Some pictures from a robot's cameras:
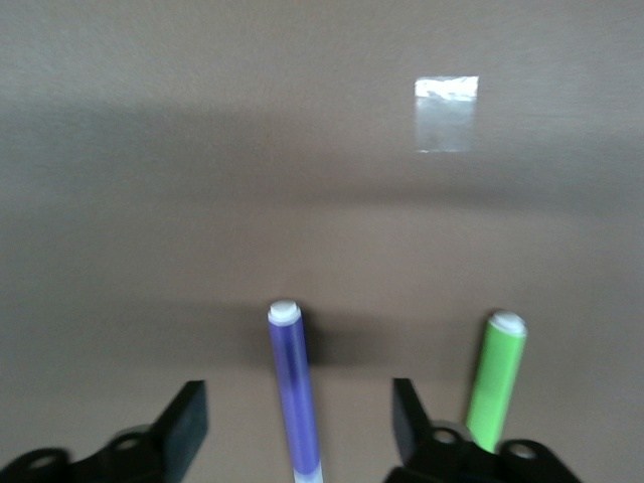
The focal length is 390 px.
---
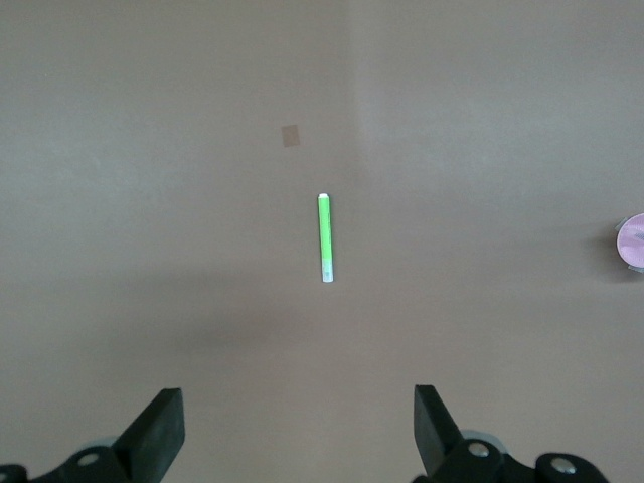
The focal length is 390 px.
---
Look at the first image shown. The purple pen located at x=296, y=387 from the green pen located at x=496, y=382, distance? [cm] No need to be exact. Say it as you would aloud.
Ten centimetres.
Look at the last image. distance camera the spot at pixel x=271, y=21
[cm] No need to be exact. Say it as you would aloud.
Fifty-five centimetres.
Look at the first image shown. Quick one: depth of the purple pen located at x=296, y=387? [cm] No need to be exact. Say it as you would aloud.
Nineteen centimetres.
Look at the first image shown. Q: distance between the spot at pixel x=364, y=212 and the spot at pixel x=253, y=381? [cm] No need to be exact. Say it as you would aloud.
Ten centimetres.
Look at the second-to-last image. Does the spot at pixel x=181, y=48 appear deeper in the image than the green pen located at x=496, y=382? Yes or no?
No.
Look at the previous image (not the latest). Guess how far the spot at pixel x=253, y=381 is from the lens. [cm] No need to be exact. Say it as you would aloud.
Nineteen centimetres.
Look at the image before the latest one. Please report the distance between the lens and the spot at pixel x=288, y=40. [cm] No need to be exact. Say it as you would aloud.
Fifteen centimetres.
